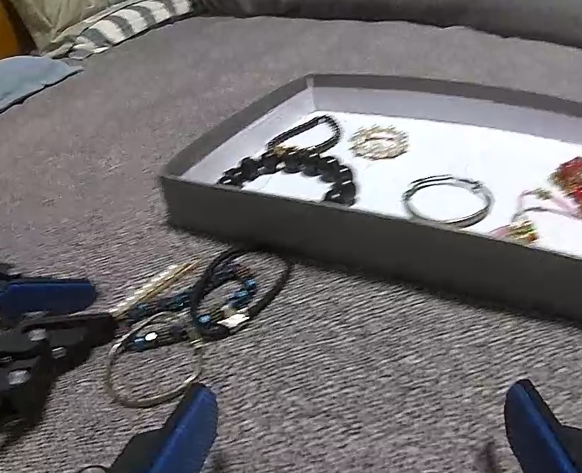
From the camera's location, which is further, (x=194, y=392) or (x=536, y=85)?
(x=536, y=85)

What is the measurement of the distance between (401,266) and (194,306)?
0.312 feet

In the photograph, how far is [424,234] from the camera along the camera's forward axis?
6.58 inches

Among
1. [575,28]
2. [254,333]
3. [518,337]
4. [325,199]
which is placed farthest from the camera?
[575,28]

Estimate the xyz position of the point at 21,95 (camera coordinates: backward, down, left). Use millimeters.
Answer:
(-659, -266, 503)

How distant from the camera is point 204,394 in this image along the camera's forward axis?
0.109m

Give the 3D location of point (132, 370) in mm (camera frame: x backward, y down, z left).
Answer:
(-174, 56, 70)

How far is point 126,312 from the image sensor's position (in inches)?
7.98

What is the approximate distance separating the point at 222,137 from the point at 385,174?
0.374 feet

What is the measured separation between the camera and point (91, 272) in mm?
232

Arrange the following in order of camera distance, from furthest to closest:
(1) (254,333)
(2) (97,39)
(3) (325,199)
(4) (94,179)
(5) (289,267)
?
(2) (97,39) → (4) (94,179) → (3) (325,199) → (5) (289,267) → (1) (254,333)

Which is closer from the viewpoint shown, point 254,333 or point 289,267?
point 254,333

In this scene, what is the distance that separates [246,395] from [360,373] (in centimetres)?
4.4

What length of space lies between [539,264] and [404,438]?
3.30 inches

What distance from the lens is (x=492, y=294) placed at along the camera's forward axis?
0.167 m

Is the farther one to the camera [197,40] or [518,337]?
[197,40]

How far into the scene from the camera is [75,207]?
29.7 centimetres

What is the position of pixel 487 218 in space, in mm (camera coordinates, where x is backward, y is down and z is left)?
(-220, -11, -106)

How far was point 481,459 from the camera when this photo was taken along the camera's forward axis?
11.5 cm

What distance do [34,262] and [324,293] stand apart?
0.639ft

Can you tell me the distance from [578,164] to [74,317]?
29.6 cm

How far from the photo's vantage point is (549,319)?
15.5 cm

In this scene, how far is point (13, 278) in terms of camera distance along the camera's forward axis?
19.7cm
